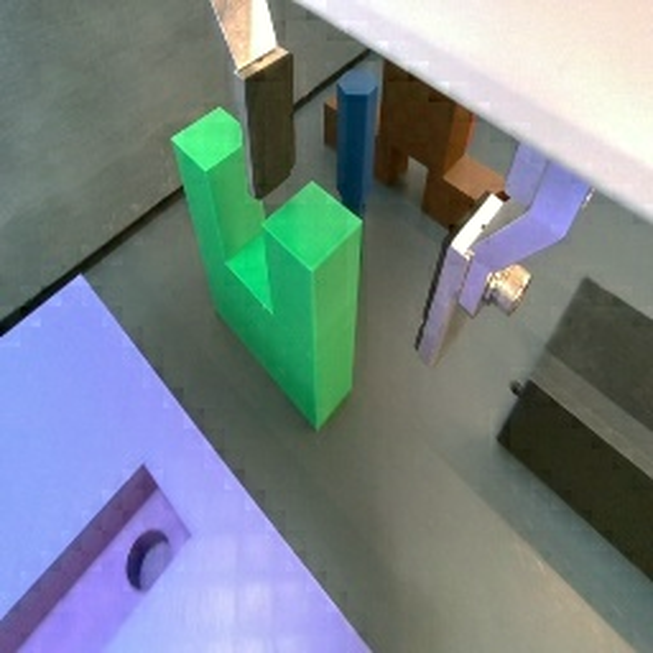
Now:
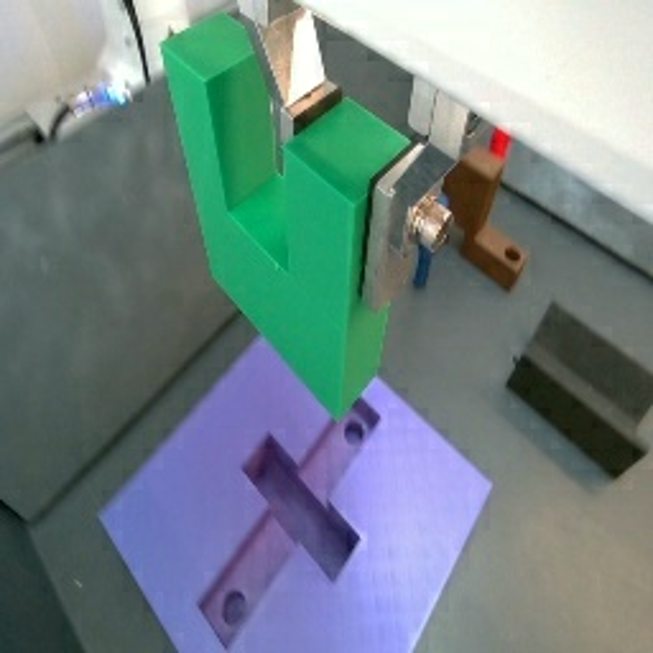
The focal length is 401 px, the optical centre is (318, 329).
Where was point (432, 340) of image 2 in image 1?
[363, 353]
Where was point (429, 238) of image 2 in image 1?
moved
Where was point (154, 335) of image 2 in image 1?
out of view
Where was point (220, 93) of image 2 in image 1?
moved
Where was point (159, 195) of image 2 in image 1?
out of view
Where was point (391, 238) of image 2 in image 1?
moved
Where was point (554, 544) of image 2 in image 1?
out of view
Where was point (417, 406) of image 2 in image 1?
[319, 484]
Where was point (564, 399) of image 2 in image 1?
[623, 481]
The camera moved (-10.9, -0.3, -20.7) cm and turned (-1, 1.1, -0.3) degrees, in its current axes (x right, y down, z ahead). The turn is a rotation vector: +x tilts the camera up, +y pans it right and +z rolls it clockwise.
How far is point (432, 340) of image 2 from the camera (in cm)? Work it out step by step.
Same point in image 1: (363, 353)
Lens distortion: small
Corrected for the turn = (363, 353) rotated by (1, -1.1, 0.3) degrees = (355, 346)
Shift in x = 355 - 432 = -77 px
Pixels from centre = 355 - 318 = 37 px
Depth = (focal length * move right - pixels from centre * move ahead) / shift = (401 * (-10.9) - 37 * (-20.7)) / (-77) = (-4370.9 - (-765.9)) / (-77) = -3605 / (-77) = 46.8 cm
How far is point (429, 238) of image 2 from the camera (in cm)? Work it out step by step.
Same point in image 1: it moved, so can't triangulate
Depth by eye ~ 11.8 cm
